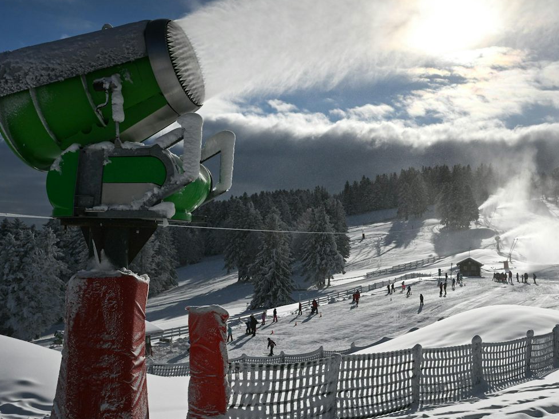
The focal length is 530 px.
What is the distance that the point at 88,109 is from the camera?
455 centimetres

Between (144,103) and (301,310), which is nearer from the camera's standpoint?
(144,103)

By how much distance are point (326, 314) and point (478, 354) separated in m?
30.9

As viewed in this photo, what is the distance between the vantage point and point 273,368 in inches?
282

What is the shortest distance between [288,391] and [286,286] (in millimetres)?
46327

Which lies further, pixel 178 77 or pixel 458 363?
pixel 458 363

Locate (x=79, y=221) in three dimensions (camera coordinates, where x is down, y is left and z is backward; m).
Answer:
(0.09, 1.61, -4.70)

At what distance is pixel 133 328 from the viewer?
4.64 m

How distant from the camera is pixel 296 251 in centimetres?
7264

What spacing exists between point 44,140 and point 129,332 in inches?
67.2

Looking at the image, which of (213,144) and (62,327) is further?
(62,327)

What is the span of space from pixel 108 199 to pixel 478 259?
69.9 meters

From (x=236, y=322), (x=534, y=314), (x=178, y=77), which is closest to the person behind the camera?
(x=178, y=77)

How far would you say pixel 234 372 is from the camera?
22.4ft

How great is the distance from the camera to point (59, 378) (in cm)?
440

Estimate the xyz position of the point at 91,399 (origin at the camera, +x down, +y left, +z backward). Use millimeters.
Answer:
(1452, 1411, -4448)

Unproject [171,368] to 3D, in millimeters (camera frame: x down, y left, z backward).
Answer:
(6850, 4477, -24339)

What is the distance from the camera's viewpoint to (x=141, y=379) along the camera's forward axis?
185 inches

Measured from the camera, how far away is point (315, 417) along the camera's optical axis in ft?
24.7

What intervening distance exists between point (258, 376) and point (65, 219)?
3336mm

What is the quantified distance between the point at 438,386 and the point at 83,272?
280 inches

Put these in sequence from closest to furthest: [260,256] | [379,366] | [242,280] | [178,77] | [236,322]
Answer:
[178,77]
[379,366]
[236,322]
[260,256]
[242,280]

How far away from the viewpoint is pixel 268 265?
53.3 meters
